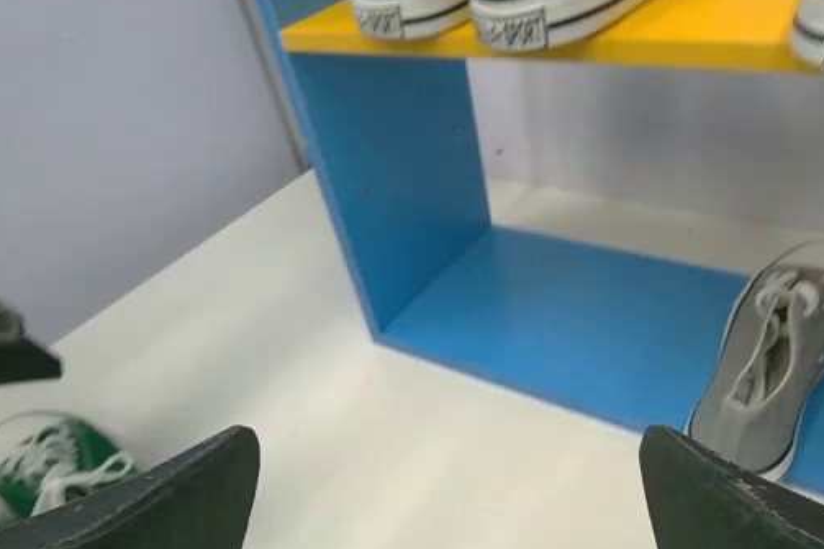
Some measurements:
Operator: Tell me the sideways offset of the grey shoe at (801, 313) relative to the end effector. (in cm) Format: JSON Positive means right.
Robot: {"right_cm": 21.8}
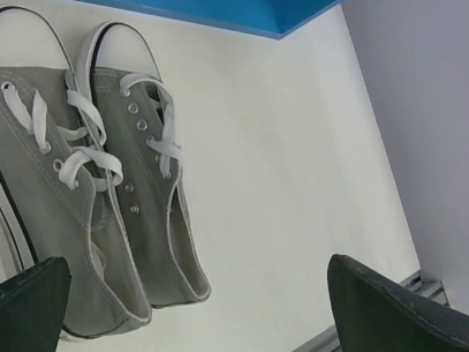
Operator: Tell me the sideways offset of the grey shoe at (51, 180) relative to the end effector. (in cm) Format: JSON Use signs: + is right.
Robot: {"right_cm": -9.7}
